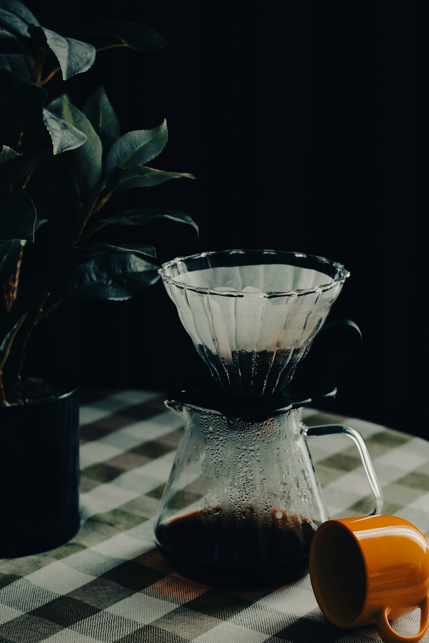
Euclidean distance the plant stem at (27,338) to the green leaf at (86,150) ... 14 cm
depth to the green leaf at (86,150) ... 70 cm
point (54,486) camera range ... 74 cm
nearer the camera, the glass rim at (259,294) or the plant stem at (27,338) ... The glass rim
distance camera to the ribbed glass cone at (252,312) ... 65 cm
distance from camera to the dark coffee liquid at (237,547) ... 68 cm
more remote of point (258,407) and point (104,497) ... Point (104,497)
